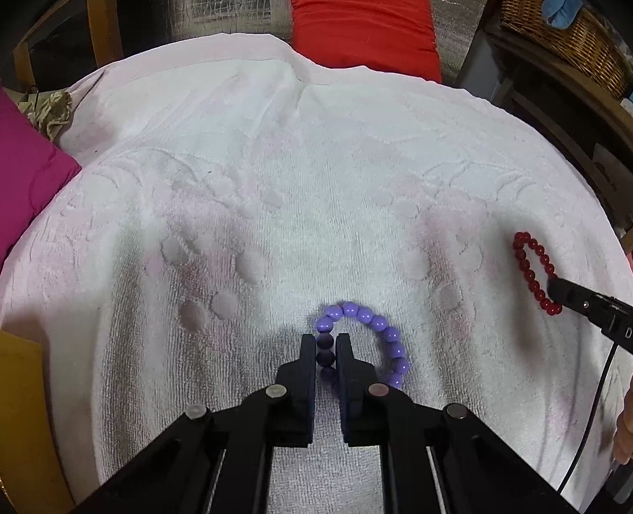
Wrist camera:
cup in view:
N
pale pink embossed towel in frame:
Y
